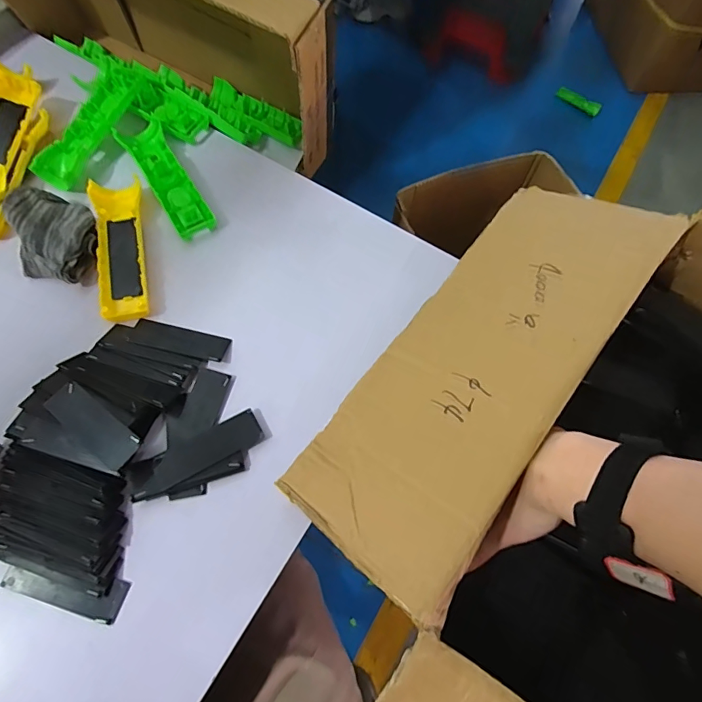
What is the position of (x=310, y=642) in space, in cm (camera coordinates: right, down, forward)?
(-3.8, 27.8, 43.0)

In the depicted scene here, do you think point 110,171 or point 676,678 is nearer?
point 676,678

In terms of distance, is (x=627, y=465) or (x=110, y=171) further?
(x=110, y=171)

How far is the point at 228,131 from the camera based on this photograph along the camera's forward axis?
21.05 inches

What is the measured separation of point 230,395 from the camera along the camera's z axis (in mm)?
422

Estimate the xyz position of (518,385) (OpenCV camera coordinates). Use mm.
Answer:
(128, 26, 344)

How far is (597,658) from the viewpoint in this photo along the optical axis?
0.33m

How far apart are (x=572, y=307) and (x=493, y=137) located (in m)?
1.42

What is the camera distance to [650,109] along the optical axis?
1521mm

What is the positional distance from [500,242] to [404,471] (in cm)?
24.0

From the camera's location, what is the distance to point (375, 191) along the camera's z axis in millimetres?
1450

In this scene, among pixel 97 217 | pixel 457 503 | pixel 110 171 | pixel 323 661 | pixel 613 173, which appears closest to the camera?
pixel 457 503

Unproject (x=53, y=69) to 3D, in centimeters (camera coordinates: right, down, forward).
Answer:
(-38.3, -36.2, 58.1)

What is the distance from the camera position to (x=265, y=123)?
571 millimetres

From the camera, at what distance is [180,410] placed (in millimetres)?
412

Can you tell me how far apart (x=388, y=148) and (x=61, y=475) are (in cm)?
143.2

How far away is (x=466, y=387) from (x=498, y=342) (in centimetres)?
4.8

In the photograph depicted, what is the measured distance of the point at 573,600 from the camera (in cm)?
34.9

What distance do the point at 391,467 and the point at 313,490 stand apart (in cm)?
6.5

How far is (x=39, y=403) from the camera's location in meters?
0.39

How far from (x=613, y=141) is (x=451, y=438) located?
1.59 meters

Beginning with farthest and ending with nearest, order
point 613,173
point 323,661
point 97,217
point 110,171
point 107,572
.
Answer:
point 613,173, point 110,171, point 97,217, point 323,661, point 107,572

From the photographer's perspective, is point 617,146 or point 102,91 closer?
point 102,91
